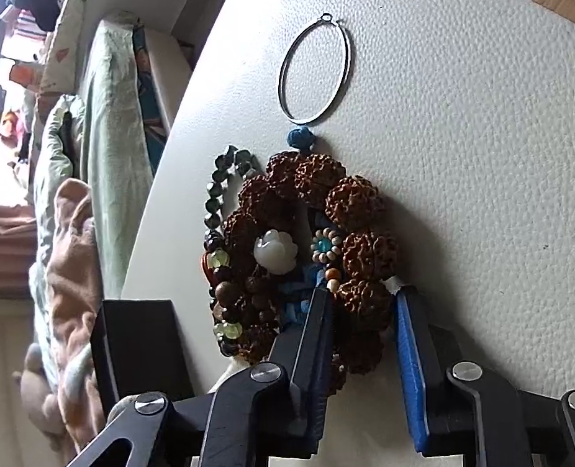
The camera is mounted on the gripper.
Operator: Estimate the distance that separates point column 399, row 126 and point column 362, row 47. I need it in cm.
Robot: 4.0
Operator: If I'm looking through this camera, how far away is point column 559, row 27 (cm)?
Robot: 7.1
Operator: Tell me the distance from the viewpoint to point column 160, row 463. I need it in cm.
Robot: 6.2
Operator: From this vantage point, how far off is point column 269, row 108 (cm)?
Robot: 18.9
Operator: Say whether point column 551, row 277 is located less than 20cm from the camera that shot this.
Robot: Yes.
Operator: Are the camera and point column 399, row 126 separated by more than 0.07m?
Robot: Yes.
